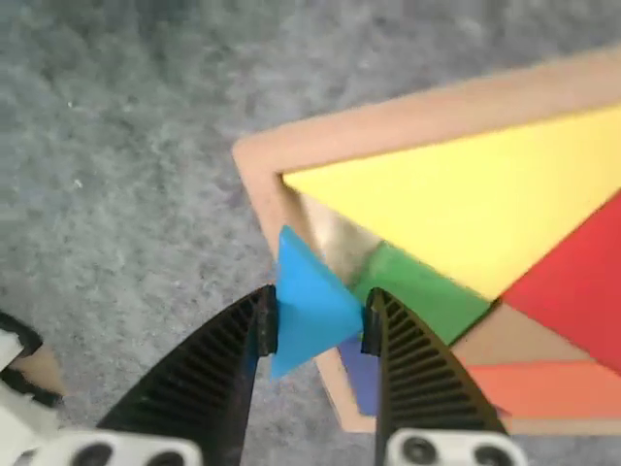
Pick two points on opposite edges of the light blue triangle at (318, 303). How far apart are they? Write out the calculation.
True size ≈ 2.5 cm
Endpoints: (276, 301), (361, 307)
Size in the image = sqrt((361 - 276)^2 + (307 - 301)^2) = 85 px
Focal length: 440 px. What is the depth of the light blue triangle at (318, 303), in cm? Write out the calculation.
Depth = focal length * true size / size in the image = 440 * 2.5 / 85 = 12.9 cm
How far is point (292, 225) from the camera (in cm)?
13.2
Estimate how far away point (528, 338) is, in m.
0.135
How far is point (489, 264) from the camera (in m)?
0.123
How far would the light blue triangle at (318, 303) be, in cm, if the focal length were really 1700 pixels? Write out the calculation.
Depth = focal length * true size / size in the image = 1700 * 2.5 / 85 = 50.0 cm
